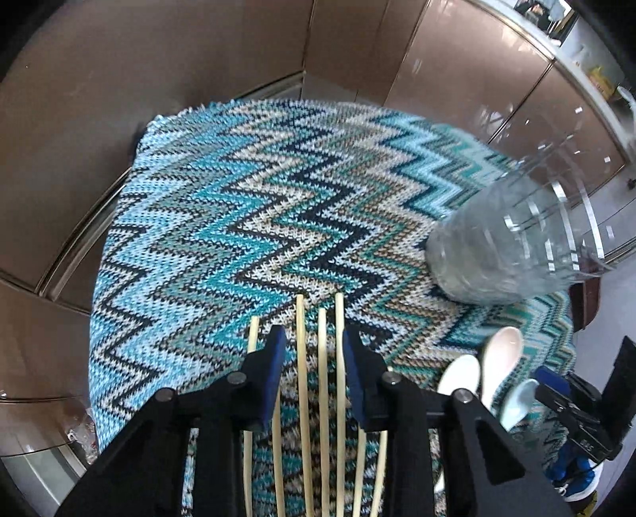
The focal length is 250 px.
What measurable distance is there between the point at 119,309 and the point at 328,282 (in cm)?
16.7

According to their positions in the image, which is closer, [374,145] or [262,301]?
[262,301]

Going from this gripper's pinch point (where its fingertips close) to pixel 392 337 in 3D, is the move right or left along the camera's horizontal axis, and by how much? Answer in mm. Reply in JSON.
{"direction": "right", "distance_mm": 57}

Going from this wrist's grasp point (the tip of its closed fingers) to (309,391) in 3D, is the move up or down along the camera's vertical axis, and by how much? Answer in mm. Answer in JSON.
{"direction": "down", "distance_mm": 48}

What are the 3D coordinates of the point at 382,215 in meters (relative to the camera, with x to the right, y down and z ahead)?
(0.058, -0.044, 0.200)

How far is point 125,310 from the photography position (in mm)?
145

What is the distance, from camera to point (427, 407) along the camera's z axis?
0.069 m

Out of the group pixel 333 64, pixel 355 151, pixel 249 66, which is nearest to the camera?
pixel 355 151

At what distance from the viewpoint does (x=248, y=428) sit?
6.6cm

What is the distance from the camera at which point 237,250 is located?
0.173 m

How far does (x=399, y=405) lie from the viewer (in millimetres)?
65

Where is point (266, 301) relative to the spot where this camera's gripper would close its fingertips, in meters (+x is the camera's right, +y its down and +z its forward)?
(-0.033, -0.012, 0.034)

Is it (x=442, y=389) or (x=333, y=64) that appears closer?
(x=442, y=389)

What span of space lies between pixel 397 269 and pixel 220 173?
171mm

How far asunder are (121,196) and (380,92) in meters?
0.919

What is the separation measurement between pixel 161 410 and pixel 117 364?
0.126m

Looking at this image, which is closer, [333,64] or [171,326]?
[171,326]

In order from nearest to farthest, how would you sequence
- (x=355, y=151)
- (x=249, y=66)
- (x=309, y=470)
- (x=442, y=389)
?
(x=309, y=470)
(x=442, y=389)
(x=355, y=151)
(x=249, y=66)

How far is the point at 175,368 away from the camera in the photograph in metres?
0.140

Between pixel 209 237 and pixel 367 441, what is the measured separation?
19.3 cm

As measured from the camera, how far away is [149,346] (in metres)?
0.140

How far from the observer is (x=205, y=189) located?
186 millimetres

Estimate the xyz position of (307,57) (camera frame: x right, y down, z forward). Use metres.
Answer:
(-0.014, -0.392, 0.331)

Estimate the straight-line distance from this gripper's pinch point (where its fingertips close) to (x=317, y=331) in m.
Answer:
0.034

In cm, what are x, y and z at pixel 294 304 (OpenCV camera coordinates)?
(-1.4, 2.5, 16.7)

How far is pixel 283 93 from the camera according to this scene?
36.6cm

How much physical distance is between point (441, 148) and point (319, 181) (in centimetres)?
17.4
